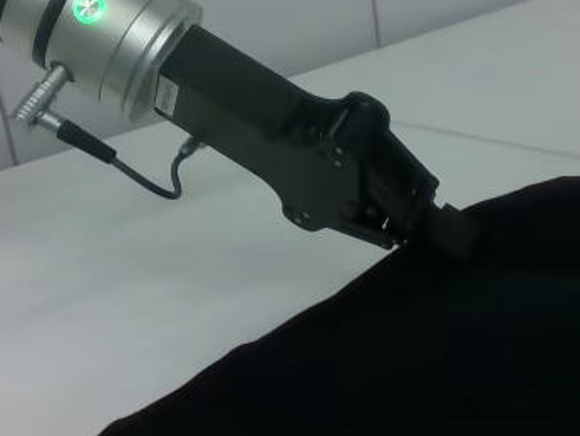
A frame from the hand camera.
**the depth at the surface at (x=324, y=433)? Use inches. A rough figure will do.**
15

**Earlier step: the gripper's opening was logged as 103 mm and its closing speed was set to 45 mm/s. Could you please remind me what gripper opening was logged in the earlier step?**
The gripper opening was logged as 103 mm.

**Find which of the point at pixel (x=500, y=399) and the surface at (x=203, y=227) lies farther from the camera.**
surface at (x=203, y=227)

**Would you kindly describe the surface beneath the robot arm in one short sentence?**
It is a plain, smooth white surface, partly covered by something black.

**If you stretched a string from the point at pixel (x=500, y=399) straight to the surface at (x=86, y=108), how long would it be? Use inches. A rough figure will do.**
25

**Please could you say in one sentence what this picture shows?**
A silver and black robot arm with a gripper reaches down to the edge of a large black, cloth-like item on a white surface.

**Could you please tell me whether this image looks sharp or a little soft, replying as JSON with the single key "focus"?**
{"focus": "a little soft"}

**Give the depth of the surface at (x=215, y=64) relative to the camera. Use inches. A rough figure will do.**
17

